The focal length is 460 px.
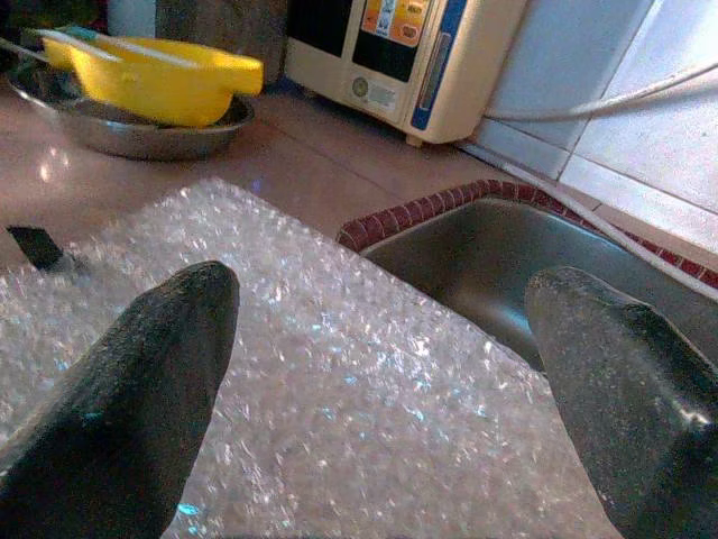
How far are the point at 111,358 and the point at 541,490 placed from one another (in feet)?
0.39

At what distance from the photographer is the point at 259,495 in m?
0.12

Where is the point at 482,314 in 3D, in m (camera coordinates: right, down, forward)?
(0.146, 0.061, 0.521)

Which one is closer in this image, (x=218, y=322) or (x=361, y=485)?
(x=218, y=322)

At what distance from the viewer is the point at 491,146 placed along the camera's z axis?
583 millimetres

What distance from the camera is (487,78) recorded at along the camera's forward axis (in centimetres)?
47.5

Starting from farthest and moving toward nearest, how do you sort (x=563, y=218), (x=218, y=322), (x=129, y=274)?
(x=563, y=218)
(x=129, y=274)
(x=218, y=322)

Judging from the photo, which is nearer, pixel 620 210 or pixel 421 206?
pixel 421 206

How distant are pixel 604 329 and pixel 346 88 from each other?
467 mm

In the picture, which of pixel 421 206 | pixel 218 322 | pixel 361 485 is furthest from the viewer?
pixel 421 206

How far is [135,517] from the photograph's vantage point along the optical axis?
0.06 meters

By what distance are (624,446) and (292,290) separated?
126mm

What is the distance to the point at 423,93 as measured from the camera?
0.45m

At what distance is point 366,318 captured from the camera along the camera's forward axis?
165 mm

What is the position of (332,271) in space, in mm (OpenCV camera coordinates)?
(-10, 4, 184)

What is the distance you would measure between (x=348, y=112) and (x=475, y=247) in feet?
0.72

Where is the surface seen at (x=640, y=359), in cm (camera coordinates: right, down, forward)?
(4.2, 1.4, 6.6)

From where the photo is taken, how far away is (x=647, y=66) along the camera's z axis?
0.46m

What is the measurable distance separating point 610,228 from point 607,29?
21.4 centimetres

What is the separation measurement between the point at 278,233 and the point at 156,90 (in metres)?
0.18

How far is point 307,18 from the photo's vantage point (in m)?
0.50

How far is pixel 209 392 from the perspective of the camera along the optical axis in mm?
85

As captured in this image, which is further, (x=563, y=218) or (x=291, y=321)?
(x=563, y=218)
